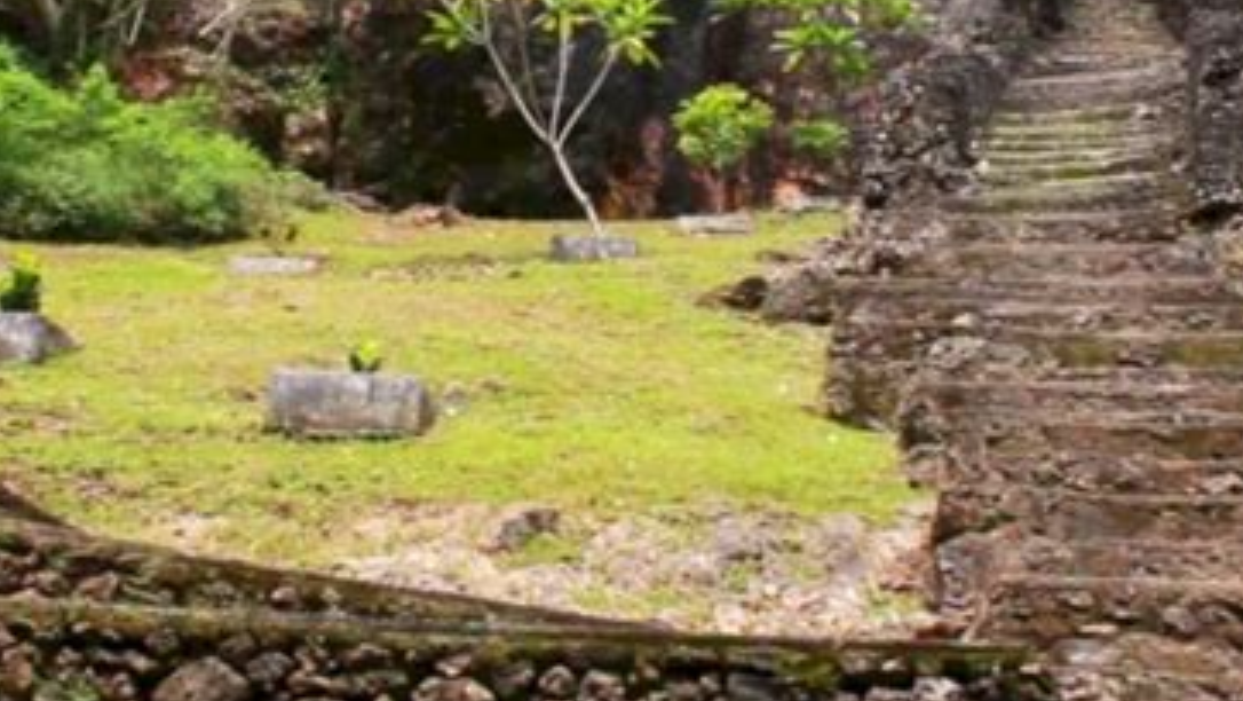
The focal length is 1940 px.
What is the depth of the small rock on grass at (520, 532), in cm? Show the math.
Opposite edges: (488, 547), (560, 514)
Actual size ≈ 27.1 cm
Apparent size = √((560 − 488)² + (547 − 514)²) = 79 px
Depth = focal length × actual size ÷ apparent size = 1940 × 27.1 ÷ 79 = 665.5 cm
